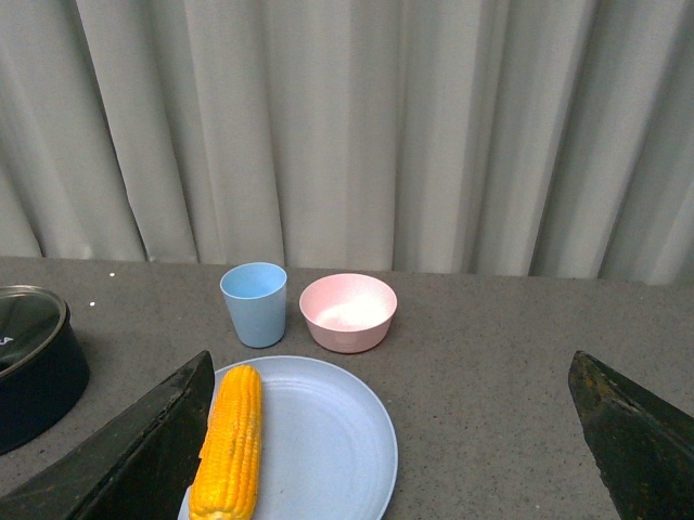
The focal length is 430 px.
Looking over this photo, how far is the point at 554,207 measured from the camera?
650 millimetres

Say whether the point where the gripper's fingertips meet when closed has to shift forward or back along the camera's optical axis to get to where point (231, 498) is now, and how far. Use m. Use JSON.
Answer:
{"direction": "forward", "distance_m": 0.214}

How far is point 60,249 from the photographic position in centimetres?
73.2

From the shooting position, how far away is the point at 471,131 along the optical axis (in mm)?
575

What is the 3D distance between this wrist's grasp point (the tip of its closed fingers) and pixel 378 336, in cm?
42.1

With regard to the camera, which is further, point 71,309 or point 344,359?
point 71,309

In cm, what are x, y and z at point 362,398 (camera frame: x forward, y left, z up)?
(42.7, -1.5, -13.2)

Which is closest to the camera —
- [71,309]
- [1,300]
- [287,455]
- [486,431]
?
[287,455]

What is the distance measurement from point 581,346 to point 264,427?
0.39m

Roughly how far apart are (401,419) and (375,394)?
0.04m

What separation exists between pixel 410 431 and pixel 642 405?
14.57 inches

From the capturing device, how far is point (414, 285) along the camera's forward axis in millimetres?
647

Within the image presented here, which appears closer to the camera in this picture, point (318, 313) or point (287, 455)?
point (287, 455)

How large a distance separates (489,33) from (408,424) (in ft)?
1.52

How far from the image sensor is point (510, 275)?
677 millimetres

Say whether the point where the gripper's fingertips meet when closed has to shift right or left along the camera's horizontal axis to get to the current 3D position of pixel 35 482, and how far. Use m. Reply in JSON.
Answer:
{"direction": "left", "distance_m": 0.053}

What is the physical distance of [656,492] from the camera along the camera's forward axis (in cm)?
7.5

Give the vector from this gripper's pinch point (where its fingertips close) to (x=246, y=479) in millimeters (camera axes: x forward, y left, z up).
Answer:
(232, 86, -144)

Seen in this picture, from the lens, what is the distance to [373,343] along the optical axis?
51.8cm

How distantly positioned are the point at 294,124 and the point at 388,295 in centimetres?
26.4

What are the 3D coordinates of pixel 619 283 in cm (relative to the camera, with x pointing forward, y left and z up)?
(64.9, -41.2, -2.7)

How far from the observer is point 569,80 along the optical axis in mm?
533

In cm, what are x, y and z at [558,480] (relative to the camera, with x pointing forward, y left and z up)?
(37.5, -18.5, -18.9)

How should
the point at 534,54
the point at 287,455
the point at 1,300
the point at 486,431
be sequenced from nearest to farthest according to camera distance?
the point at 287,455 → the point at 486,431 → the point at 1,300 → the point at 534,54

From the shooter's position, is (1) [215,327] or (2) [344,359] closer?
(2) [344,359]

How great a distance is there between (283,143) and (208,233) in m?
0.20

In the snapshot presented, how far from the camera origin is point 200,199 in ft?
2.16
